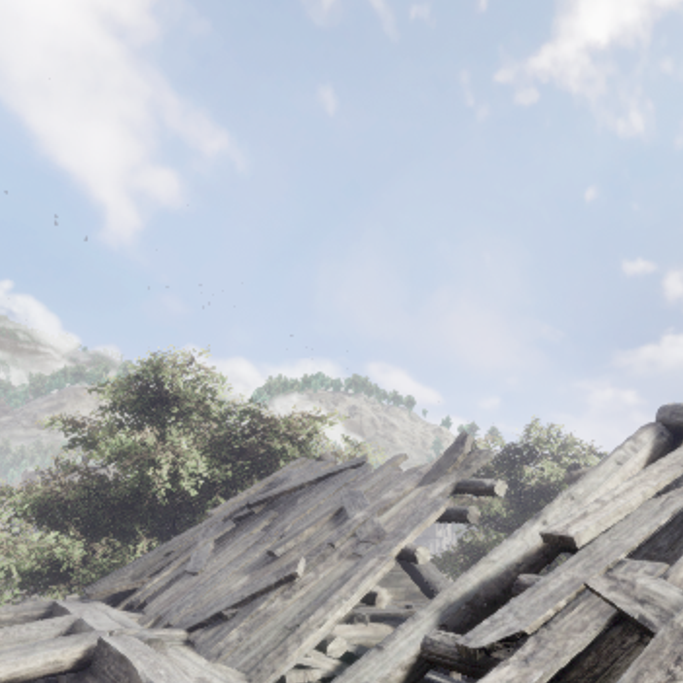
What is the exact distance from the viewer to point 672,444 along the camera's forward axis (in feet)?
22.1

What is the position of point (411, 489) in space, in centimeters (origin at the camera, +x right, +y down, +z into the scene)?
(110, 230, 922)

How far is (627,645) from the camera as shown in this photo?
3139mm

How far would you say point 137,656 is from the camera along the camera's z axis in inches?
273

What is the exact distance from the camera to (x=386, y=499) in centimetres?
919

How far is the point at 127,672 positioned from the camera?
6706 millimetres

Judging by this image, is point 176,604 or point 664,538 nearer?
point 664,538

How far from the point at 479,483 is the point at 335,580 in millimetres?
2282

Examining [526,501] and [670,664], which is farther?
[526,501]

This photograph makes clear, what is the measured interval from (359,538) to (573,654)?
535 cm

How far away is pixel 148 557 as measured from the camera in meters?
12.7

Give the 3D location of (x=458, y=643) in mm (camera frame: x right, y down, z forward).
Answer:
(756, 1954, 3783)

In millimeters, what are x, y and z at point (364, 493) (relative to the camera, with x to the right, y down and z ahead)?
(444, 2571, 10172)

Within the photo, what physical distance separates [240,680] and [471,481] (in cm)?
378

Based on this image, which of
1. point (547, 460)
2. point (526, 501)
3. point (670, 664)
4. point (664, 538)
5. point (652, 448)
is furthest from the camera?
point (547, 460)

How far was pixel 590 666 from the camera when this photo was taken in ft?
10.2

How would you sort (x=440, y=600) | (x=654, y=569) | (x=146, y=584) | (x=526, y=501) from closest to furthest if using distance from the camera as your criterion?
(x=654, y=569) → (x=440, y=600) → (x=146, y=584) → (x=526, y=501)

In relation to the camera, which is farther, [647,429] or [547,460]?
[547,460]

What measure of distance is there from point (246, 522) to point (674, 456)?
28.3 feet

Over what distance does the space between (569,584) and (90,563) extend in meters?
16.4

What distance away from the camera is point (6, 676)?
24.6 feet

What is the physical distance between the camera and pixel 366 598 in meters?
6.99

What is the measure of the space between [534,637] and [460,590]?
1621 millimetres
